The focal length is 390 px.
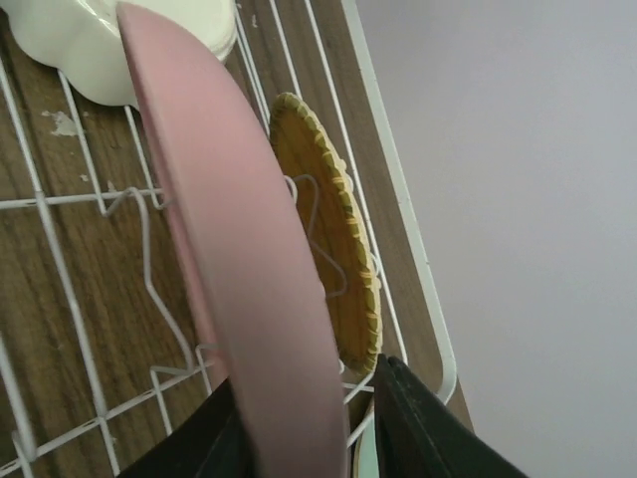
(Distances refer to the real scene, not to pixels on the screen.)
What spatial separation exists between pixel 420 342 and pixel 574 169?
285 mm

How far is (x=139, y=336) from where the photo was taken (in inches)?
9.03

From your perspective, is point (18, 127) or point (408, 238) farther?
point (408, 238)

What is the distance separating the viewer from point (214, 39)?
0.780 ft

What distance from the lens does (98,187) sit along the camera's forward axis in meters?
0.225

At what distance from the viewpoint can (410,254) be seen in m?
0.555

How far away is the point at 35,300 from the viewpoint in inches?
7.55

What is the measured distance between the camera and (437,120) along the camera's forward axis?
537mm

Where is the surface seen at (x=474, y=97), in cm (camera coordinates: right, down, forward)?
(20.6, -18.6, 50.5)

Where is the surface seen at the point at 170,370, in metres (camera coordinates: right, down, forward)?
(-0.089, 0.080, 0.235)

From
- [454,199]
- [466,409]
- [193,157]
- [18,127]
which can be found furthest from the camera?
[466,409]

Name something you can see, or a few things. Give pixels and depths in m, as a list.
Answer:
- pink plate (239,249): 0.074 m

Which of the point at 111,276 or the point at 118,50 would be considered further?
the point at 111,276

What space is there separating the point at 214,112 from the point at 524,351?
0.583 metres

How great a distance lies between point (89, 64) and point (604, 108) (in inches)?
19.83

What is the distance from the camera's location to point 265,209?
0.082 metres

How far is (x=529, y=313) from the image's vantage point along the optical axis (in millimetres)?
525

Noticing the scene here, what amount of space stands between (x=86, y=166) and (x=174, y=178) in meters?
0.191
